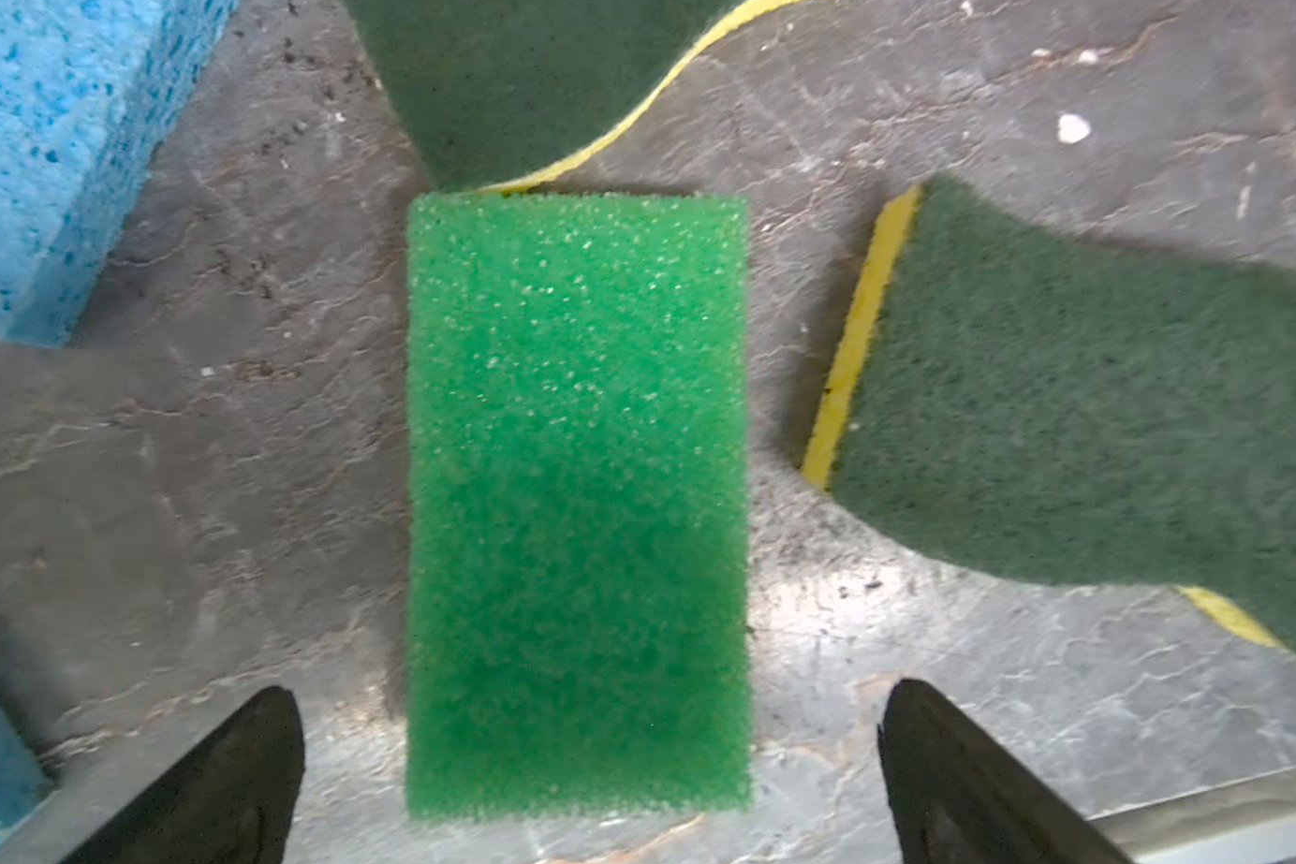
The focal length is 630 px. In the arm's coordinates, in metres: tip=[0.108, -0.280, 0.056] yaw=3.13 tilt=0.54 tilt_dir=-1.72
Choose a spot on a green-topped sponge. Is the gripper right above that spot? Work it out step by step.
Green-topped sponge: pixel (578, 665)
Spot straight below the gripper: (582, 667)
Gap right in the picture ≈ 0.000 m
Gap up in the picture ≈ 0.000 m
Picture right, in the arm's axes = (cos(yaw), sin(yaw)) = (cos(3.13), sin(3.13)) = (-1.000, 0.012)
Picture up, in the arm's axes = (-sin(yaw), cos(yaw)) = (-0.012, -1.000)
Move = gap right * picture right + gap up * picture up = 0.000 * (-1.000, 0.012) + 0.000 * (-0.012, -1.000) = (0.000, 0.000) m
New position = tip + move = (0.108, -0.280) + (0.000, 0.000) = (0.108, -0.280) m
Length of the move = sqrt(0.000^2 + 0.000^2) = 0.000 m
Lined up (within 0.02 m)? 0.000 < 0.02, so yes
